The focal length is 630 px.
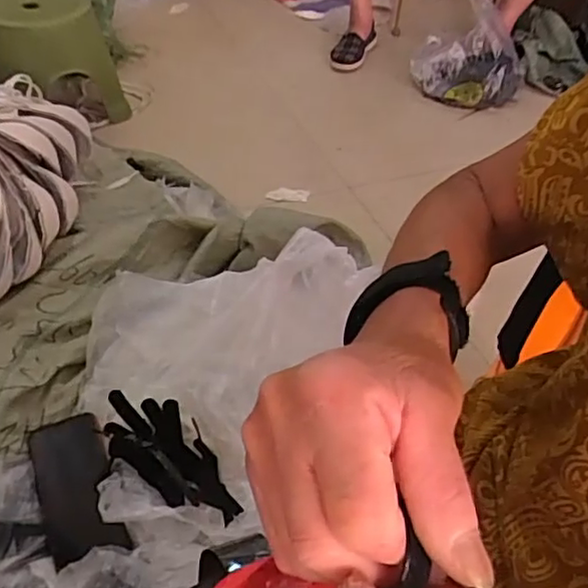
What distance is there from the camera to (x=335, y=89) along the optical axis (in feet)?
5.31

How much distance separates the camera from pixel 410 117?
155.2 centimetres

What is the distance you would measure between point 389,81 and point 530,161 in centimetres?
144.3

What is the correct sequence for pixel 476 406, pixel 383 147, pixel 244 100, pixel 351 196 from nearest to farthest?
pixel 476 406, pixel 351 196, pixel 383 147, pixel 244 100

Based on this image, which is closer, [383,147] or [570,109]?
[570,109]

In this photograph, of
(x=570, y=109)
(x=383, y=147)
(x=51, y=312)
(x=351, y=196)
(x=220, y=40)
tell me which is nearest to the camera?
(x=570, y=109)

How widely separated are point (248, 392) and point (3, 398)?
0.885 feet

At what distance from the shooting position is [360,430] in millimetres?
171

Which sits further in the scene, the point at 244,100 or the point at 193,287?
the point at 244,100

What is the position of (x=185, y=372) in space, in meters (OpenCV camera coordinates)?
(-0.124, 0.090, 0.724)

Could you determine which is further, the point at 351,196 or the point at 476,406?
the point at 351,196

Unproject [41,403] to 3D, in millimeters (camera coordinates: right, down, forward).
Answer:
(-292, 127, 730)

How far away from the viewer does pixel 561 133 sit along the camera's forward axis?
31.2cm

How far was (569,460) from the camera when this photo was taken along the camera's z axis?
0.28m

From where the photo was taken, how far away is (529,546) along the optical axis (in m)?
0.31

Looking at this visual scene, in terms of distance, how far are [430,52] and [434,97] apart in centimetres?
10.9

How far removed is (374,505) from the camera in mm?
165

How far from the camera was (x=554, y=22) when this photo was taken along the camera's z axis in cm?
172.9

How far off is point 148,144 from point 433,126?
2.217 feet

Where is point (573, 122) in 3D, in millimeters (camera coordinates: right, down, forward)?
(137, -83, 308)

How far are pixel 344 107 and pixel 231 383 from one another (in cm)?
105.8

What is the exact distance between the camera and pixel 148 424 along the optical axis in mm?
685

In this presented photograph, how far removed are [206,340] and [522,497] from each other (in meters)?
0.50
